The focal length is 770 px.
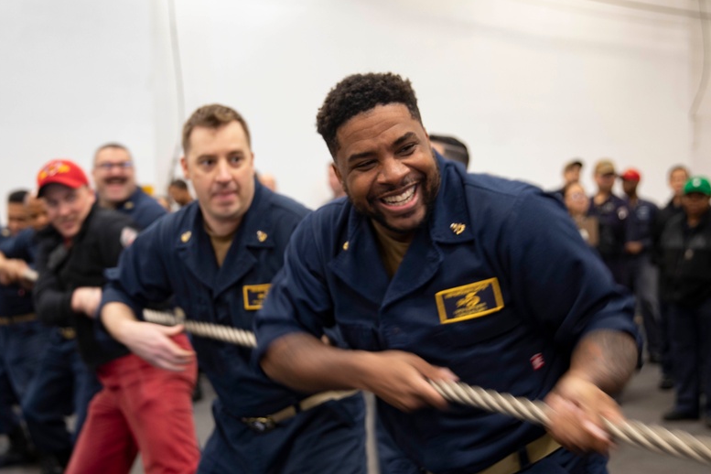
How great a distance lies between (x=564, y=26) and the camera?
9.50 meters

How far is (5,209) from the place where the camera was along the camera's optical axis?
7501mm

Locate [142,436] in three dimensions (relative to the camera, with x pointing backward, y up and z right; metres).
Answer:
(-2.86, -0.75, -0.80)

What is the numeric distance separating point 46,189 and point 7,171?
184 inches

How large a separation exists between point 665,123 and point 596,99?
4.57ft

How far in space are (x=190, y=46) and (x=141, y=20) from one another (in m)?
0.76

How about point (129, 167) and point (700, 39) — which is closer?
point (129, 167)

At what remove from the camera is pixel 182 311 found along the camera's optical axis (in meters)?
2.61

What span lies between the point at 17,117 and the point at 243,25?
241 cm

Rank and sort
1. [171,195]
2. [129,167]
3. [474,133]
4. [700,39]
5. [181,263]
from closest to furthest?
[181,263] → [129,167] → [171,195] → [474,133] → [700,39]

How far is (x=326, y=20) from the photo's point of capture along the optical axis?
7396 mm

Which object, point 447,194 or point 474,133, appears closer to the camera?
point 447,194

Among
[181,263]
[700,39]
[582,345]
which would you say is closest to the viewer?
[582,345]

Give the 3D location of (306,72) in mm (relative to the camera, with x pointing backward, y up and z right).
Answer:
(-7170, 1518, -459)

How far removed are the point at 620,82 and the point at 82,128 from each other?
21.9 ft

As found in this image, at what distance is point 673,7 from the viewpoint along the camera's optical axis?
10.7m

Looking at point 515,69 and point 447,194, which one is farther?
point 515,69

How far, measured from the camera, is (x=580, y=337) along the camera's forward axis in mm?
1480

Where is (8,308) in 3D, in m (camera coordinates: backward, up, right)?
(-4.57, -0.43, -2.09)

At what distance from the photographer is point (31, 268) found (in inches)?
187

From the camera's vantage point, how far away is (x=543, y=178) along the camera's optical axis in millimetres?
9381

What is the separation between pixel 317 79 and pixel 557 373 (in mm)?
5790

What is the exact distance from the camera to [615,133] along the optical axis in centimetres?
1012
